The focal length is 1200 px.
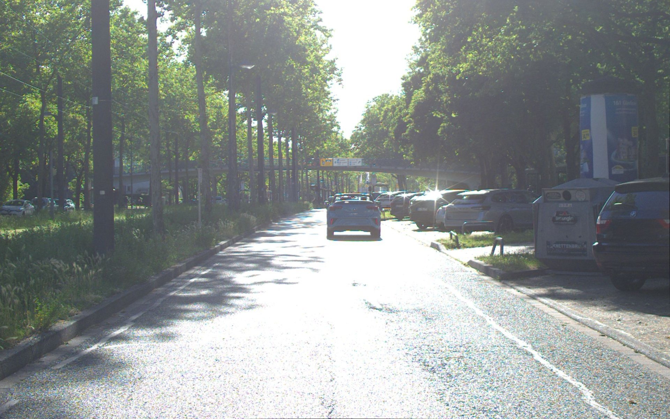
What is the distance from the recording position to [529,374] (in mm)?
10351

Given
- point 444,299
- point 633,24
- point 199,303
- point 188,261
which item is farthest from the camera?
point 633,24

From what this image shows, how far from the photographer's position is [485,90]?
57.5 meters

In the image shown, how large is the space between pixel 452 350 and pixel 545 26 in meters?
34.8

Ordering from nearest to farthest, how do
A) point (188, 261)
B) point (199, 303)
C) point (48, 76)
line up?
point (199, 303) → point (188, 261) → point (48, 76)

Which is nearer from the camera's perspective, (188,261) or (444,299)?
(444,299)

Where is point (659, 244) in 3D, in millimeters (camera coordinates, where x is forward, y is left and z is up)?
(16012, -4380, -521)

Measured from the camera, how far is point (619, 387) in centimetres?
968

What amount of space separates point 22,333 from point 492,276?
12727mm

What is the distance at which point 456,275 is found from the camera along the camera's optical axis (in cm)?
2236

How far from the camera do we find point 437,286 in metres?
19.6

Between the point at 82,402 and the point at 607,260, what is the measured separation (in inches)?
388

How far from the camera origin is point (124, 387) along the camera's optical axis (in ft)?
30.9

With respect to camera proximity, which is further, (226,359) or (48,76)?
(48,76)

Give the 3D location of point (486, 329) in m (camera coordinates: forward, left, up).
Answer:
(13.65, -1.76, -1.40)

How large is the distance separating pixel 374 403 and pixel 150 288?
888cm

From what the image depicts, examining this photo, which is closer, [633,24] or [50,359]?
[50,359]

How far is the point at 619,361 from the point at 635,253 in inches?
214

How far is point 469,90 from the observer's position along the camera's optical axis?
5982 cm

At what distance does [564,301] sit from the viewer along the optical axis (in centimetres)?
1693

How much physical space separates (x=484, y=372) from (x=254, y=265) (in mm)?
14842

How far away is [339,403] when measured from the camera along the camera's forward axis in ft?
28.8

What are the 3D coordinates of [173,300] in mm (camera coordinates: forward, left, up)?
(16791, 2235, -1326)
